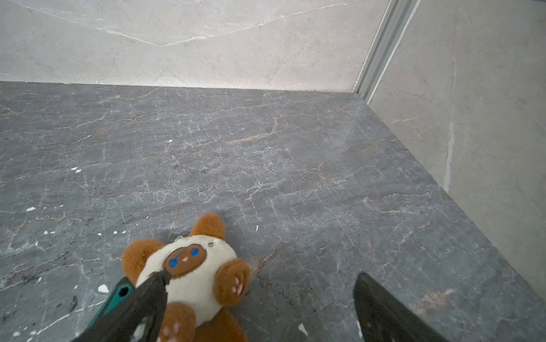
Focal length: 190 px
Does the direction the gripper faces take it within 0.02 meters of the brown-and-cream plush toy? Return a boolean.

false

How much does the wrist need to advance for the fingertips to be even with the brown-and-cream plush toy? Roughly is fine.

0.02 meters

